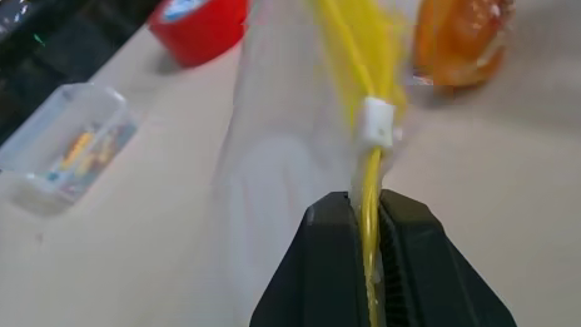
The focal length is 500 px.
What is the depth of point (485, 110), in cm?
22.8
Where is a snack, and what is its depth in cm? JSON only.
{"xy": [463, 25], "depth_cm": 22.5}
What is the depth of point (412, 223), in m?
0.077
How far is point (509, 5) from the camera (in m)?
0.233
